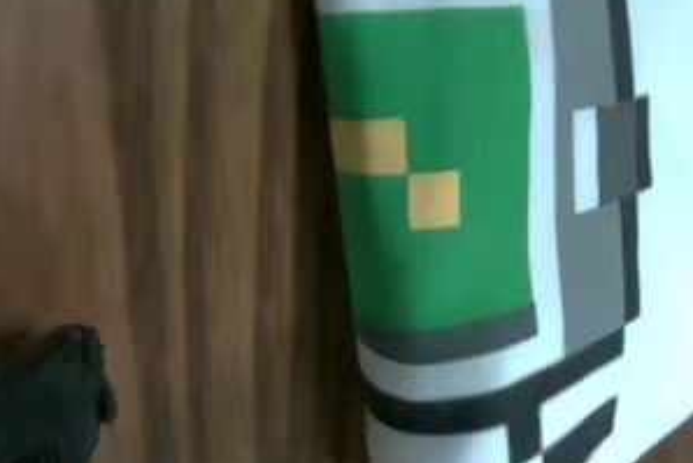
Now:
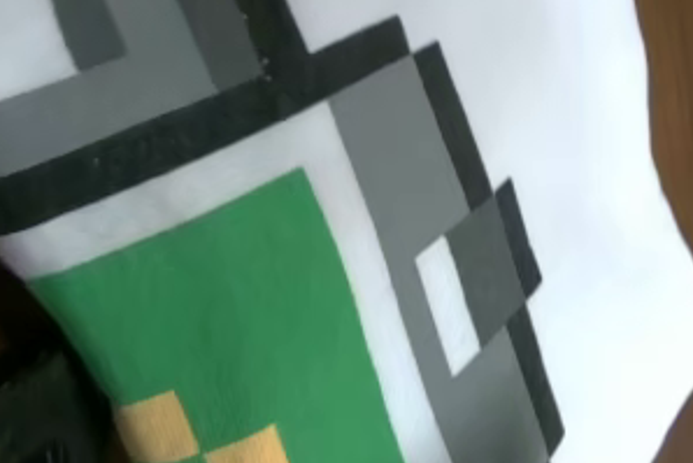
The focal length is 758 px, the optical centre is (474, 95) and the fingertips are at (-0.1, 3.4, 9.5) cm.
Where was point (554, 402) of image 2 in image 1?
[638, 285]
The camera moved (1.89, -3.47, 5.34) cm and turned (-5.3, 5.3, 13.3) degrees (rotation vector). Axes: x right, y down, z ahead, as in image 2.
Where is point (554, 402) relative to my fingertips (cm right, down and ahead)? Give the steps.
In image 1: (638, 285)
Lens distortion: small
With the camera's turn undone = (638, 285) rotated by (5.3, -5.3, -13.3) degrees = (594, 177)
Parallax in y = 177 − 402 = -225 px
Pixels from centre = 177 − 95 = 82 px
Depth = (focal length × move down − pixels from centre × move ahead) ÷ parallax = (758 × (-3.47) − 82 × 5.34) ÷ (-225) = (-2630.26 − 437.88) ÷ (-225) = -3068.14 ÷ (-225) = 13.6 cm
Right of the camera = (x − centre x) × depth ÷ focal length = (554 − 474) × 13.6 ÷ 758 = 1.4 cm
Down from the camera = (y − centre y) × depth ÷ focal length = (402 − 95) × 13.6 ÷ 758 = 5.5 cm
Offset = (right, down, depth) − fingertips = (1.4, 5.5, 13.6) − (-0.1, 3.4, 9.5) = (1.5, 2.1, 4.1) cm
Would closing now pinch that exact spot? no
